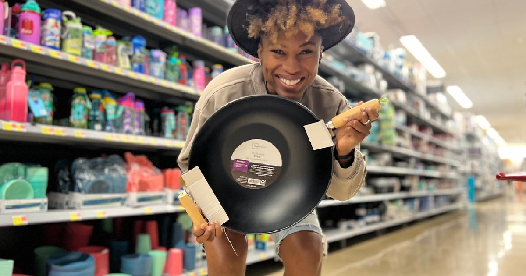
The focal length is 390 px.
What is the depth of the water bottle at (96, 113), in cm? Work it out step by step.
Opposite edges: (97, 90), (96, 130)
Physical span ≈ 22.7 cm
Apparent span = √((97 − 96)² + (130 − 90)²) = 40 px
Depth = focal length × physical span / apparent span = 390 × 22.7 / 40 = 221.3 cm
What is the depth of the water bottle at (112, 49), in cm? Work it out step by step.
Opposite edges: (110, 36), (111, 65)
Physical span ≈ 17.1 cm
Apparent span = √((111 − 110)² + (65 − 36)²) = 29 px
Depth = focal length × physical span / apparent span = 390 × 17.1 / 29 = 230.0 cm
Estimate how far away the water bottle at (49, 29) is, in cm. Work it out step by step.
Opposite edges: (52, 8), (50, 48)
Physical span ≈ 20.1 cm
Apparent span = √((52 − 50)² + (48 − 8)²) = 40 px
Depth = focal length × physical span / apparent span = 390 × 20.1 / 40 = 196.0 cm
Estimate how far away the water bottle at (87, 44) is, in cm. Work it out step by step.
Opposite edges: (88, 26), (87, 58)
Physical span ≈ 18.1 cm
Apparent span = √((88 − 87)² + (58 − 26)²) = 32 px
Depth = focal length × physical span / apparent span = 390 × 18.1 / 32 = 220.6 cm
